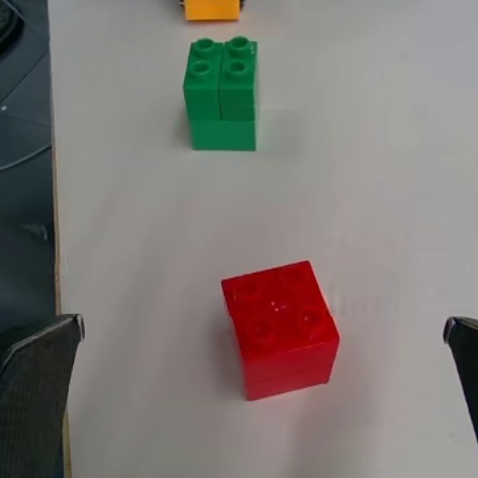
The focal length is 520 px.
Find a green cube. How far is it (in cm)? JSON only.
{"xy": [205, 50], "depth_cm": 22.3}
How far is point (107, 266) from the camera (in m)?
0.223
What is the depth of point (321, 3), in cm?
30.5
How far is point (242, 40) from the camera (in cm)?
22.7
